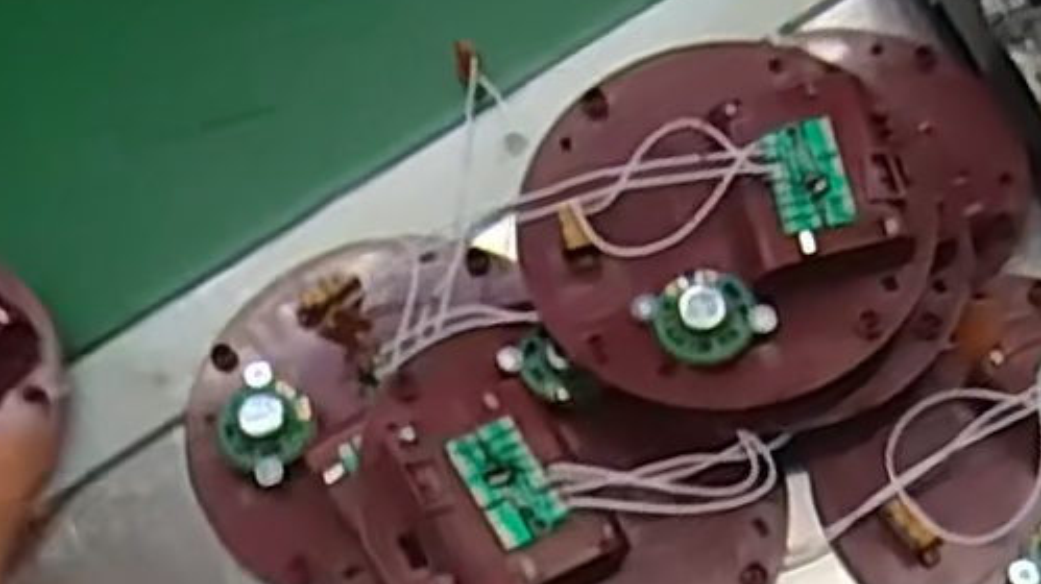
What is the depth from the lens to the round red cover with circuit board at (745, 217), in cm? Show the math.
Edge pixels: (515, 230), (938, 230)
Physical span across the view ≈ 12.4 cm
Apparent span = 938 - 515 = 423 px
Focal length ≈ 1500 px
Distance from the camera = focal length × physical span / apparent span = 1500 × 12.4 / 423 = 44.0 cm
